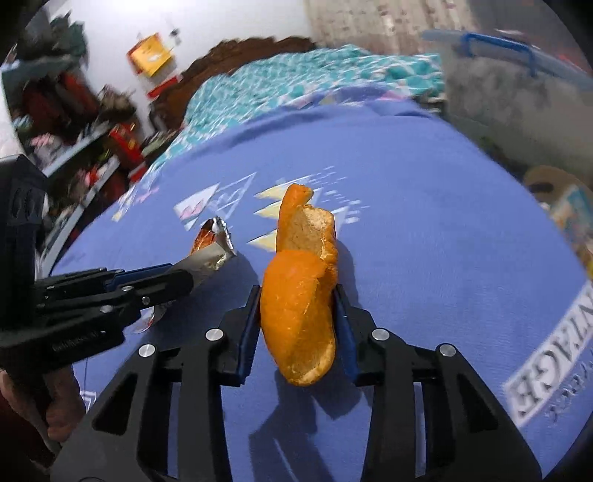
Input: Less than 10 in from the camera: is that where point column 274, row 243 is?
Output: Yes
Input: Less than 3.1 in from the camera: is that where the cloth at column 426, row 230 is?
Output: No
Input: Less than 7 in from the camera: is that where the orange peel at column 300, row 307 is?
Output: Yes
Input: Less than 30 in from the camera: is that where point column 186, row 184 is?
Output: Yes
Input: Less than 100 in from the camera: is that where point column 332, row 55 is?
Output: Yes
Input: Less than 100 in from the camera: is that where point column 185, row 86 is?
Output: Yes
